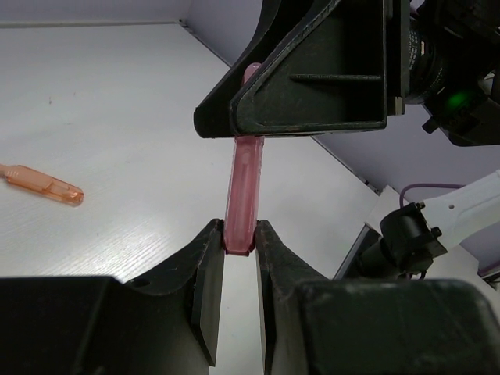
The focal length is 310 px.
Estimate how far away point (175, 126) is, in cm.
56.0
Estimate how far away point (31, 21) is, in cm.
58.2
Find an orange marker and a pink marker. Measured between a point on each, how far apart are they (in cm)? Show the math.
Orange marker: pixel (43, 182), depth ≈ 37.0 cm
Pink marker: pixel (244, 188), depth ≈ 13.1 cm
Offset across the image ≈ 25.2 cm
Depth offset = 37.0 - 13.1 = 23.9 cm
Total distance = √(offset across the image² + depth offset²) = √(25.2² + 23.9²) = 34.7 cm
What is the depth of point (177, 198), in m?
0.461
